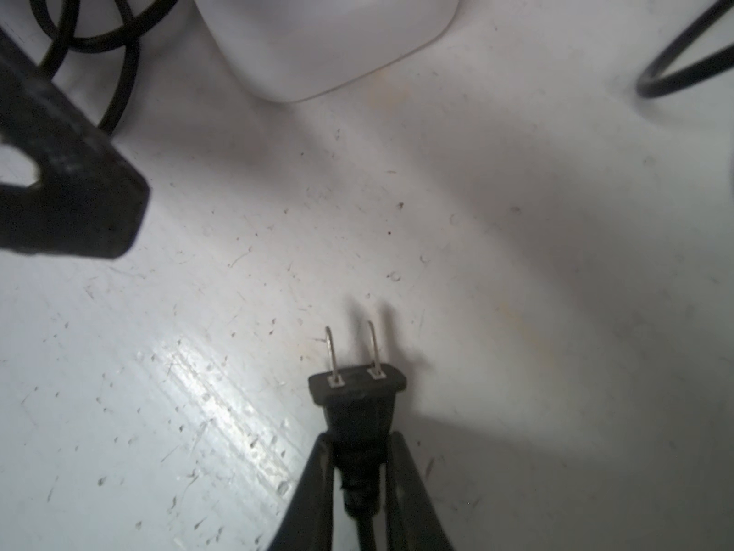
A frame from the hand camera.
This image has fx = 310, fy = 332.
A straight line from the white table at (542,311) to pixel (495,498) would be 2.3in long.
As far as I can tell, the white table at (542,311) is 4.2in from the camera.
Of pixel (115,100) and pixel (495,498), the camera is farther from pixel (115,100).
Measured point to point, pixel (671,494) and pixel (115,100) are 9.2in apart.
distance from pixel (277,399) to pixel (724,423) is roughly 5.6in
